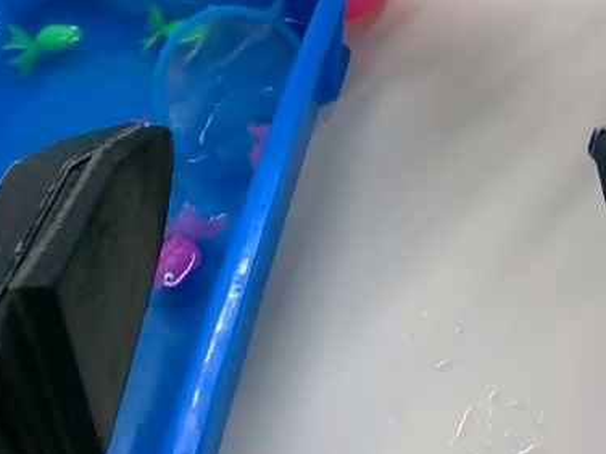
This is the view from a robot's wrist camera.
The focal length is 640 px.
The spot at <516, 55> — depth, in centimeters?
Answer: The depth is 36.8 cm.
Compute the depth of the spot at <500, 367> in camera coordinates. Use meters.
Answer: Approximately 0.264 m.
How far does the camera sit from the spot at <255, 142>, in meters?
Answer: The depth is 0.287 m.
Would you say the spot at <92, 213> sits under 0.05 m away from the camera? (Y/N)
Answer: N.
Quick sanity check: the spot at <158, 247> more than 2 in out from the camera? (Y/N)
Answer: Y.
